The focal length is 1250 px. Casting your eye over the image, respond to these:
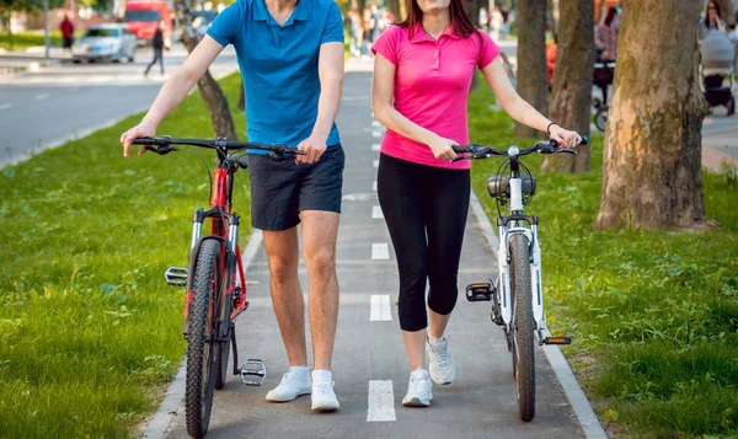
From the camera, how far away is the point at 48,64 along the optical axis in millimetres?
48656

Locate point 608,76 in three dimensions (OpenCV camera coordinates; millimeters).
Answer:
(4198, -2504, 21938)

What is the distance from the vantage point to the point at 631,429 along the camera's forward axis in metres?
5.16

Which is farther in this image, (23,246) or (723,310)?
(23,246)

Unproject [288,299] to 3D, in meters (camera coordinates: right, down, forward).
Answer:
(-0.38, 0.38, 5.88)

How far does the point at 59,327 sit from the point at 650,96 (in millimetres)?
5277

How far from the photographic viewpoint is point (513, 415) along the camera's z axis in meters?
5.58

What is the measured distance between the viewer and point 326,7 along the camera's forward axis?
17.9 feet

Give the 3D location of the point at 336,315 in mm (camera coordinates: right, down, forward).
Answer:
(-150, 441, 5742)

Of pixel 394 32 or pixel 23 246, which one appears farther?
pixel 23 246

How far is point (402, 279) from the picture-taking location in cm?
578

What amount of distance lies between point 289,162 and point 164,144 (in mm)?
704

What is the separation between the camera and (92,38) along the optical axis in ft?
166

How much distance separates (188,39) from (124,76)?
74.6 ft

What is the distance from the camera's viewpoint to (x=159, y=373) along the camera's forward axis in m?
6.26

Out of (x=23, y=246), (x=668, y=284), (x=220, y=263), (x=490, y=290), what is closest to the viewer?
(x=220, y=263)

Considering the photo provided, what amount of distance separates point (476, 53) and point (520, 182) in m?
0.62

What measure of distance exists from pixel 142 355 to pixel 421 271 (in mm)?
1696

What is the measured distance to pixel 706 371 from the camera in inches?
231

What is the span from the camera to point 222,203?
5359 millimetres

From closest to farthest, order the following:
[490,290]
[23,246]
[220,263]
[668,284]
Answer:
[220,263] → [490,290] → [668,284] → [23,246]

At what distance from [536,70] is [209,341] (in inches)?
570

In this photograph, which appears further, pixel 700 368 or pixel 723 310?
pixel 723 310
